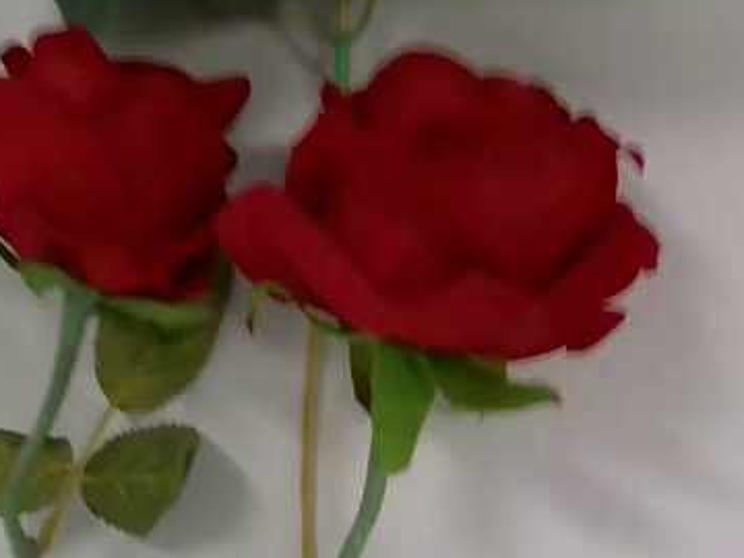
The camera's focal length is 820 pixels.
> the red rose at <430, 201> how wide
(in millimeters)
68 millimeters
> Depth of the red rose at <430, 201> from the viewer? (in millimeters)
157 millimeters
